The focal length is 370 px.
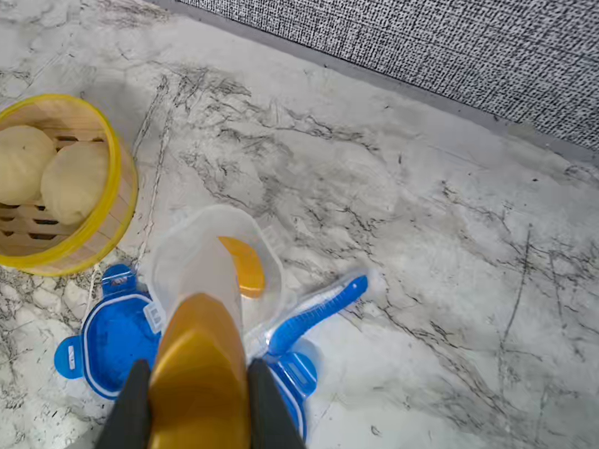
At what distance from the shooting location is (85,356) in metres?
0.32

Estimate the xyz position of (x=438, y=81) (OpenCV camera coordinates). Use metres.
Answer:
(0.129, -0.132, 0.397)

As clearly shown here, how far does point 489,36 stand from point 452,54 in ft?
0.10

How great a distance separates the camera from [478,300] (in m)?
0.38

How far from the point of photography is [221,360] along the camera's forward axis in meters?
0.08

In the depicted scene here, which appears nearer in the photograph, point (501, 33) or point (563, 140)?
point (501, 33)

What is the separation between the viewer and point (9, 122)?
0.31 meters

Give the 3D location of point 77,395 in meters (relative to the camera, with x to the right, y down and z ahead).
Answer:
(-0.198, 0.144, 0.316)

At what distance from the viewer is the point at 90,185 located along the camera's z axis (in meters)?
0.30

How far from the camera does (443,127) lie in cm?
42.7

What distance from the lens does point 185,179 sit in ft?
1.26

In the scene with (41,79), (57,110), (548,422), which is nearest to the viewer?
(57,110)

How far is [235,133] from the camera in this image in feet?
1.33

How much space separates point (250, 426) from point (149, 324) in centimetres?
28.4

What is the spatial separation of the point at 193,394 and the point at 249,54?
421 millimetres

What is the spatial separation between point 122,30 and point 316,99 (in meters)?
0.27

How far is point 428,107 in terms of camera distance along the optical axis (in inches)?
16.98

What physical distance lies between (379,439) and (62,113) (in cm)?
39.3

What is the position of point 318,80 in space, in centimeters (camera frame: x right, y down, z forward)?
(1.9, -15.4, 43.1)

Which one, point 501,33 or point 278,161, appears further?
point 278,161

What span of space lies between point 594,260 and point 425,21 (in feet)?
0.79

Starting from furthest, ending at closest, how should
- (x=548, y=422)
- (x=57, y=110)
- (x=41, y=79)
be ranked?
(x=41, y=79)
(x=548, y=422)
(x=57, y=110)

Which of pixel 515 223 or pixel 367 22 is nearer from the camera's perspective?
pixel 367 22
